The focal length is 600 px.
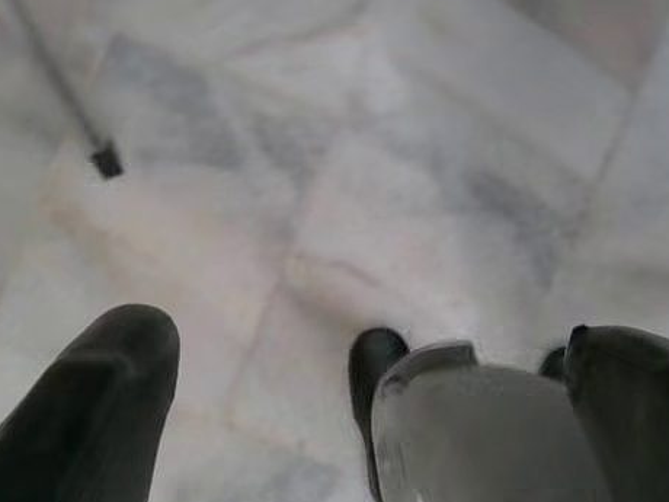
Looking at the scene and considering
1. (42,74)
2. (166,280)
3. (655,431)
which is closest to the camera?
(655,431)

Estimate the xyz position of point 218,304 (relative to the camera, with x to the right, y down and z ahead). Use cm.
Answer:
(-12.0, 5.6, 61.3)

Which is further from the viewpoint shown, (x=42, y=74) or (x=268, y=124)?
(x=268, y=124)

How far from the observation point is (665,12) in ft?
2.15

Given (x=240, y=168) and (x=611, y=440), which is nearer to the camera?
(x=611, y=440)

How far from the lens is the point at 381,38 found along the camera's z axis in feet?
2.09

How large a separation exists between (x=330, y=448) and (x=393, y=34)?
439 mm

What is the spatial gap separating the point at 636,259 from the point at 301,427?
0.40 metres

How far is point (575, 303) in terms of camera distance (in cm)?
62.6

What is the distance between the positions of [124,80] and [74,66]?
5.4 centimetres

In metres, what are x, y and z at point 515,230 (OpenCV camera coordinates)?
(0.189, -0.021, 0.627)

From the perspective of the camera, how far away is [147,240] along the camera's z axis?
0.61 meters

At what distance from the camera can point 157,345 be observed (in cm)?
8.9

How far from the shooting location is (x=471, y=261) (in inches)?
24.51

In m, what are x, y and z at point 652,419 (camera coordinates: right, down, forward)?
(0.041, 0.022, 0.075)

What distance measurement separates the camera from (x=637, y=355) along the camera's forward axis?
8.4 centimetres

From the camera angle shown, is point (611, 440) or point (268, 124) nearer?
point (611, 440)

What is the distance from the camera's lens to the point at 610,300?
629 mm

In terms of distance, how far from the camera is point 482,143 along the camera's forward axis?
2.070 ft

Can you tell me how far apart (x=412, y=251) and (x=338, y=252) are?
0.253ft

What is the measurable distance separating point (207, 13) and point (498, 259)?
400 millimetres

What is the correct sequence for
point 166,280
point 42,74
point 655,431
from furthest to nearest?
point 166,280, point 42,74, point 655,431
